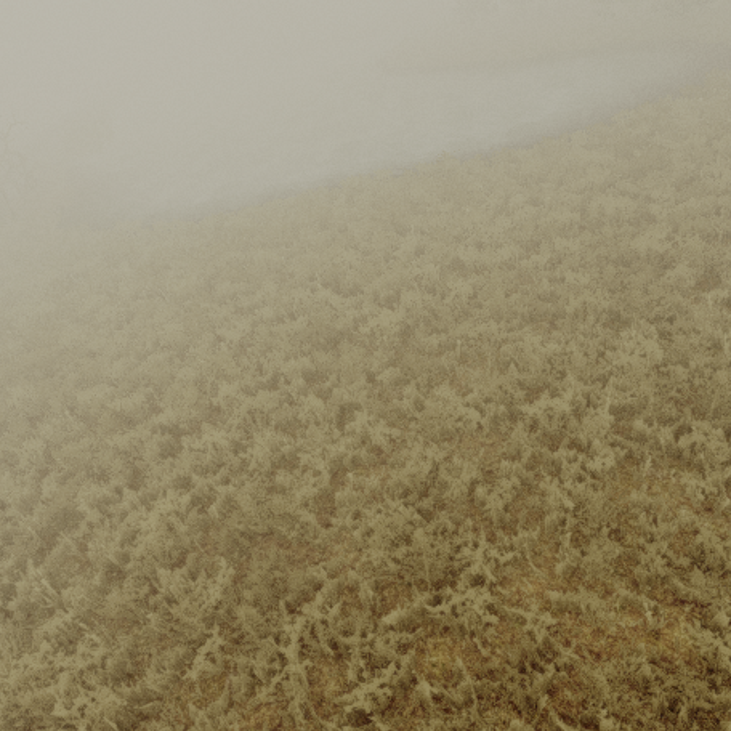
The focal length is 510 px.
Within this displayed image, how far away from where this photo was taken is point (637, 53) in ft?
69.1

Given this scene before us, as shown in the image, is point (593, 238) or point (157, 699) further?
point (593, 238)

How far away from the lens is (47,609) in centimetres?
663

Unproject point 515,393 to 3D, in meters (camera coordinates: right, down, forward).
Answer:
(1.98, 0.34, 6.79)

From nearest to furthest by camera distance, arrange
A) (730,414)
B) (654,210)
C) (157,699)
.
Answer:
(157,699), (730,414), (654,210)

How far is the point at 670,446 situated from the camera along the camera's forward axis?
5914mm

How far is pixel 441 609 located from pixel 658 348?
420 centimetres

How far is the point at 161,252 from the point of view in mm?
13815

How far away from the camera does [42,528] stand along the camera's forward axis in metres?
7.53

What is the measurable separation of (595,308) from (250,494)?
584 centimetres

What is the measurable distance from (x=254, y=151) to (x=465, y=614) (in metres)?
23.6

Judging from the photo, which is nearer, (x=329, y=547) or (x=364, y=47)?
(x=329, y=547)

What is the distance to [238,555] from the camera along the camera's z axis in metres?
6.41

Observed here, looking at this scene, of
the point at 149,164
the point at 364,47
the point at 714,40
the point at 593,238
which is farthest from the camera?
the point at 364,47

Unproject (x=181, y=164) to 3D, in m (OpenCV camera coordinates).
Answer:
(-9.28, -10.27, 25.30)

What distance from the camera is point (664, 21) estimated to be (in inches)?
879

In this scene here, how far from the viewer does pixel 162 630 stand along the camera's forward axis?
219 inches

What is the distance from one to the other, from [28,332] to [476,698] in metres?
12.3

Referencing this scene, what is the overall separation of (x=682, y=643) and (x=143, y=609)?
541cm

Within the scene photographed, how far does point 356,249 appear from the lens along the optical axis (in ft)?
37.7

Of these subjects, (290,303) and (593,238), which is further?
(290,303)
